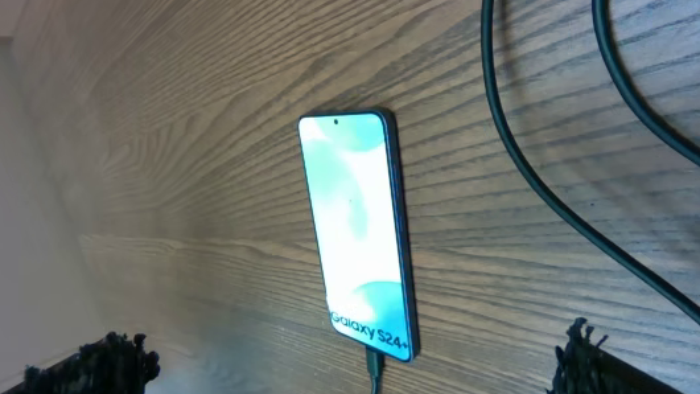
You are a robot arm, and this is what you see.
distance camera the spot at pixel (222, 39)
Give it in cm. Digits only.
32.5
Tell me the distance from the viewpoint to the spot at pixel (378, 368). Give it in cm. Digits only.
29.8
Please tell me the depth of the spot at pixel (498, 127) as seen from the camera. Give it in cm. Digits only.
17.5
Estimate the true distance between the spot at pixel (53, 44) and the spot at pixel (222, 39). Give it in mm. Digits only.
461
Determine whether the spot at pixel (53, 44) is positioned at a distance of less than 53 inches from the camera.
yes
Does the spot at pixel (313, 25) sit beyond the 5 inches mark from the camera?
yes
